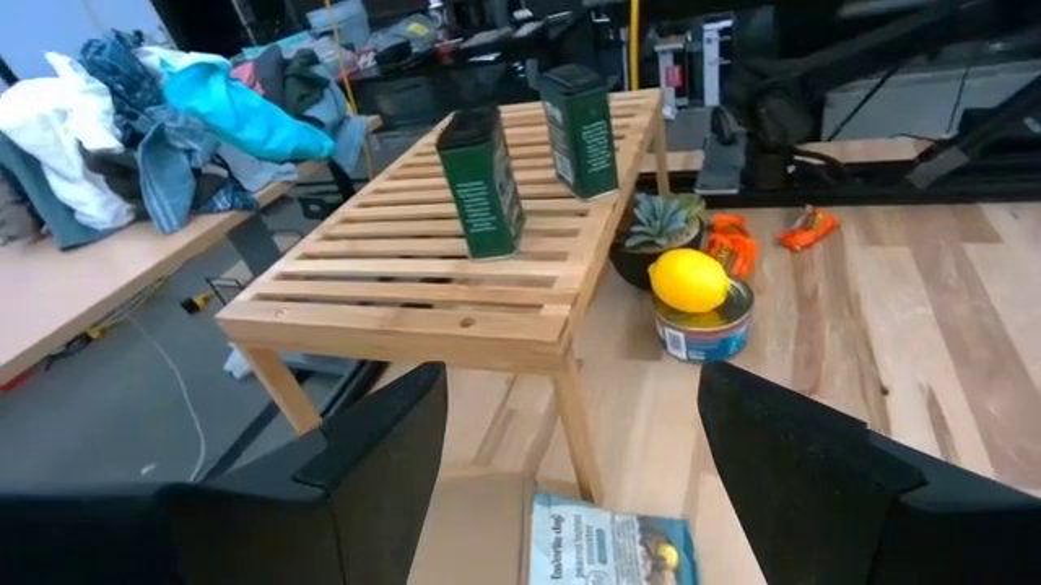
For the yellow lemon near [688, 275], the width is 64 millimeters.
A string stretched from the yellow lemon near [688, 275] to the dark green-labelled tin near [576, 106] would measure 175 millimeters.
